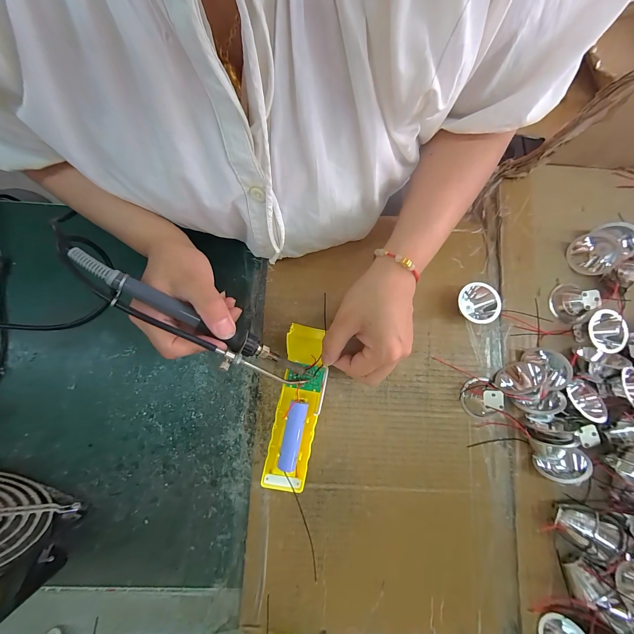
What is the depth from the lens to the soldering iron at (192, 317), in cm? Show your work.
Edges: (67, 252), (306, 379)
Physical size across the view: about 21.8 cm
Size in the image = sqrt((306 - 67)^2 + (379 - 252)^2) = 271 px
Focal length: about 280 px
Depth = focal length * physical size / size in the image = 280 * 21.8 / 271 = 22.5 cm
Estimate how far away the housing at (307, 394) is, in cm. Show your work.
Edges: (312, 327), (282, 491)
Physical size across the view: about 16.3 cm
Size in the image = sqrt((312 - 282)^2 + (491 - 327)^2) = 167 px
Depth = focal length * physical size / size in the image = 280 * 16.3 / 167 = 27.3 cm
